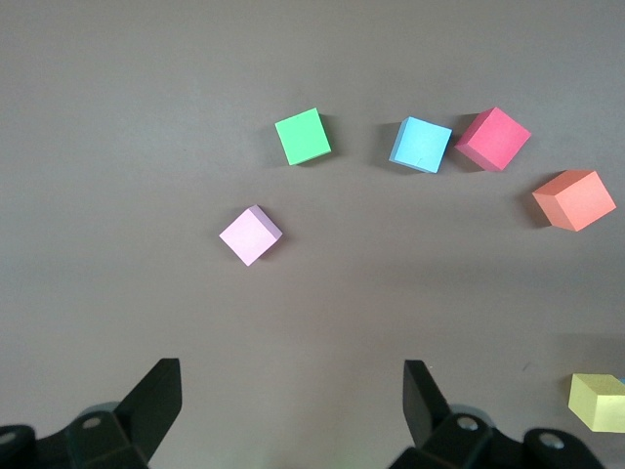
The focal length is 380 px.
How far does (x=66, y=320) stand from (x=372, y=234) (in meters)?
0.541

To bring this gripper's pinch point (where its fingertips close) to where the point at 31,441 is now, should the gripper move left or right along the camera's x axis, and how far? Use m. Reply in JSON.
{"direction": "left", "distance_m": 0.065}

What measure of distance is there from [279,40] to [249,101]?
0.317ft

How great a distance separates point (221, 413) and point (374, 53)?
0.641m

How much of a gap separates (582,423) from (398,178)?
519mm

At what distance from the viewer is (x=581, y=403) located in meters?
0.593

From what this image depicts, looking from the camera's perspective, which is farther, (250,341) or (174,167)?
(250,341)

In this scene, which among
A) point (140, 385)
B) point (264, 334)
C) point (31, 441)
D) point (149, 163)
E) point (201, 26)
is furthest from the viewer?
point (264, 334)

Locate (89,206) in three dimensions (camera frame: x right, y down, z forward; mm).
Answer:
(-367, -52, 609)

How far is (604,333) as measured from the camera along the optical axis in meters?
0.603

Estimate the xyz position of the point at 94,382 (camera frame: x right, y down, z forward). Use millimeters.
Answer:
(-392, 255, 665)

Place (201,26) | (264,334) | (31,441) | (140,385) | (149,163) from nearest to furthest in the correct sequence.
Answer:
(31,441) < (140,385) < (201,26) < (149,163) < (264,334)

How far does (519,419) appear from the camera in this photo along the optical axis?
637 mm

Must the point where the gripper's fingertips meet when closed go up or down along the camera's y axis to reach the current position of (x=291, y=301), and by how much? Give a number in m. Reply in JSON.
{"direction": "down", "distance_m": 0.040}

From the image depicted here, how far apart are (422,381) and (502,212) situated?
1.702ft

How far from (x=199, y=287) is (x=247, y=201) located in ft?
0.542

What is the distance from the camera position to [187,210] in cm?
60.3

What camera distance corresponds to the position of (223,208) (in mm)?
599

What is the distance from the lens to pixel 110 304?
63.8 cm

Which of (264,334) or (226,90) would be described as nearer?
(226,90)

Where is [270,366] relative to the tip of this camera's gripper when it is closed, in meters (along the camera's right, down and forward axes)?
(-0.067, 0.156, 0.479)

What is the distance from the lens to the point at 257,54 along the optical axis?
55.4 centimetres

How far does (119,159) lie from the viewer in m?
0.593

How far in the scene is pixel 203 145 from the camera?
1.911 feet

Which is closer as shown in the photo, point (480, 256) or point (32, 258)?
point (480, 256)

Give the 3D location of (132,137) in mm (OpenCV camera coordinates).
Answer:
(-285, -158, 586)

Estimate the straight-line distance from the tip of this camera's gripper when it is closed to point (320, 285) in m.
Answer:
0.449
